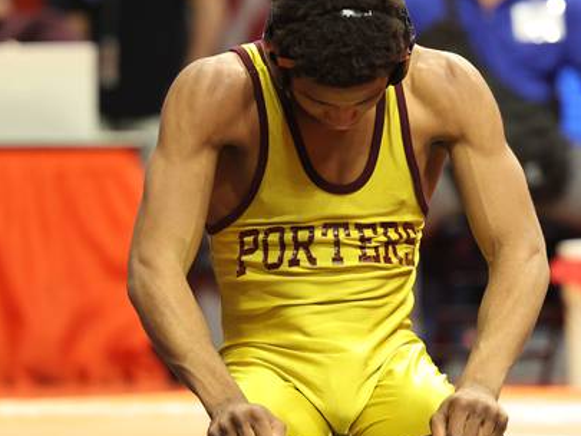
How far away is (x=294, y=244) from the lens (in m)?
7.21

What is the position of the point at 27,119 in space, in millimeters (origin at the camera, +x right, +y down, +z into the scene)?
(-883, -331, 14728)

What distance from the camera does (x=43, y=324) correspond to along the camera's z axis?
568 inches

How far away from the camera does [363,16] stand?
6601 millimetres

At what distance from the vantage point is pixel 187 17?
1828cm

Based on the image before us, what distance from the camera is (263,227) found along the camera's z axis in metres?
7.21

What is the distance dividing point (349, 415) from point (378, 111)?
0.50 metres

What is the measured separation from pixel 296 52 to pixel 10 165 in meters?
7.94

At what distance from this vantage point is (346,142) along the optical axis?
7174 millimetres

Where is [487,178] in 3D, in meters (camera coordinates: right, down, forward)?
(0.33, -0.07, 7.24)

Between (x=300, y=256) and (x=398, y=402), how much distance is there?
1.00 feet

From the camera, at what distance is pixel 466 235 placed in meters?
15.3

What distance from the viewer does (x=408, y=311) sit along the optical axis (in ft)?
24.4

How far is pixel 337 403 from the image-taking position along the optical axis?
23.4 ft

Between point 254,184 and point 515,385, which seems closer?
point 254,184

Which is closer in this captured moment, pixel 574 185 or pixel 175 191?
pixel 175 191

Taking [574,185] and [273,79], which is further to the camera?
[574,185]

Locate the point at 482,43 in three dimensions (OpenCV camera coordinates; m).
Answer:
(0.65, -0.59, 14.83)

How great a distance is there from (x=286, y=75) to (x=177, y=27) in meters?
11.3

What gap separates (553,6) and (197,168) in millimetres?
8081

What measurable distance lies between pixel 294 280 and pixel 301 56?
0.71 metres
